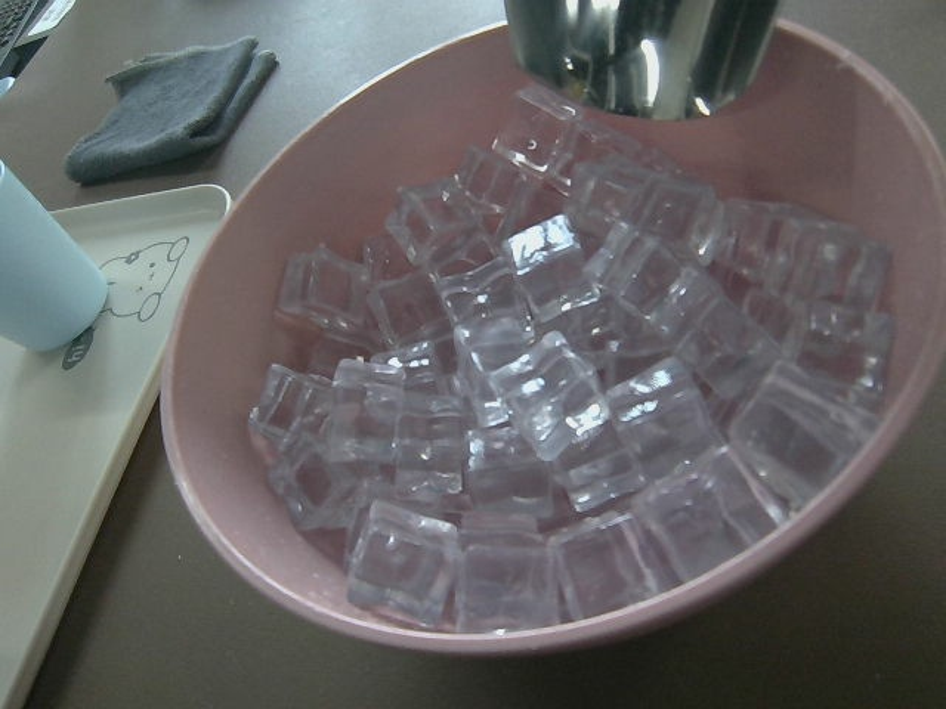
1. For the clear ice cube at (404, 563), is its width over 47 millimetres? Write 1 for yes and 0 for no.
0
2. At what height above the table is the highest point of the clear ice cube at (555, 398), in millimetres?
Its top is 61 millimetres up.
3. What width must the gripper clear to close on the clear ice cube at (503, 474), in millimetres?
It's about 24 millimetres across.
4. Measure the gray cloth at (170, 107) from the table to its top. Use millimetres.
It's 16 millimetres tall.
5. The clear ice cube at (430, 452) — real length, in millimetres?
I make the clear ice cube at (430, 452) about 32 millimetres.
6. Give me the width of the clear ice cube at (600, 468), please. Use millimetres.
I'd say 20 millimetres.
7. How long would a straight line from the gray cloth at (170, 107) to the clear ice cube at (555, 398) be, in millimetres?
I get 412 millimetres.
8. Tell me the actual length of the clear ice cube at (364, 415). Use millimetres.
28 millimetres, roughly.
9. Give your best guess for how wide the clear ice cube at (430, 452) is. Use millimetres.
21 millimetres, roughly.
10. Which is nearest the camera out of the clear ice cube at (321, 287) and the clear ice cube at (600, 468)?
The clear ice cube at (600, 468), I think.
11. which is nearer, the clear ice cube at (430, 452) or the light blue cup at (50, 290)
The clear ice cube is closer to the camera.
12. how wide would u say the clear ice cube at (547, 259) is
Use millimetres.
My estimate is 22 millimetres.
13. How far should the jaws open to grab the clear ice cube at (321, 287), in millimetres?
28 millimetres
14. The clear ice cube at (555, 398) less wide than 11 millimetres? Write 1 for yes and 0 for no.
0
